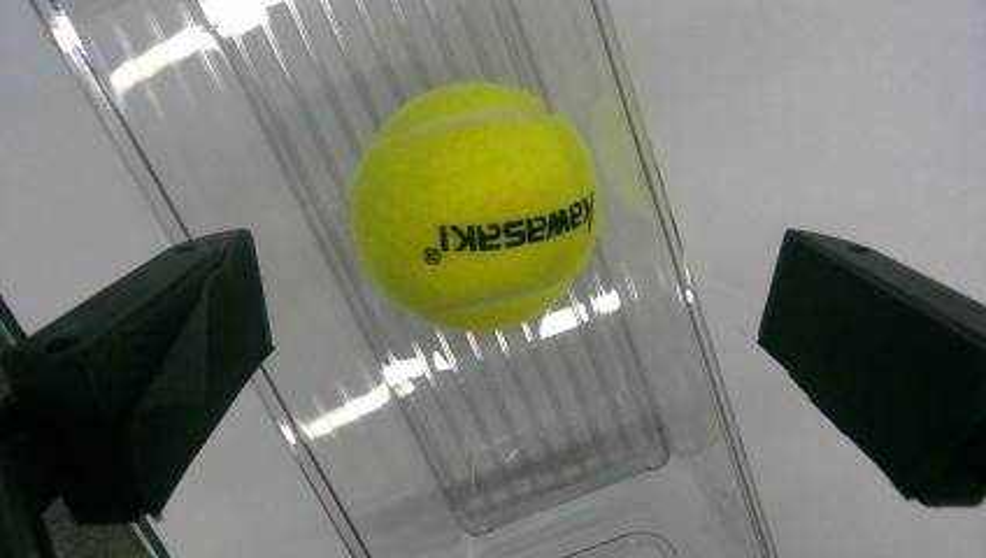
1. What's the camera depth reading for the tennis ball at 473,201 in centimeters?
It's roughly 10.8 centimetres from the lens.
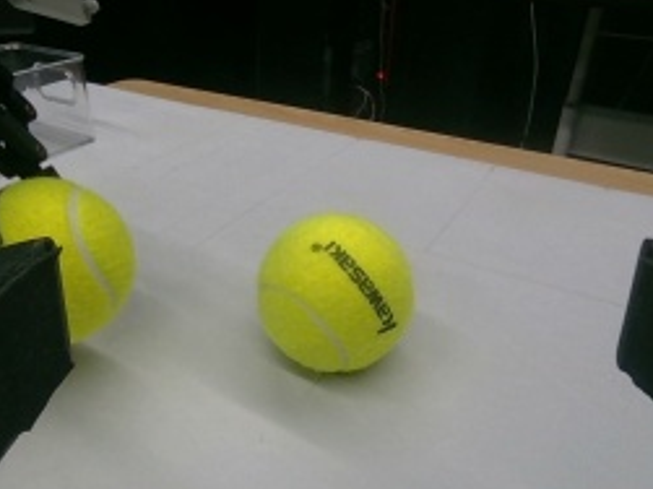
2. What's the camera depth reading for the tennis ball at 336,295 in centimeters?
It's roughly 21.0 centimetres from the lens.
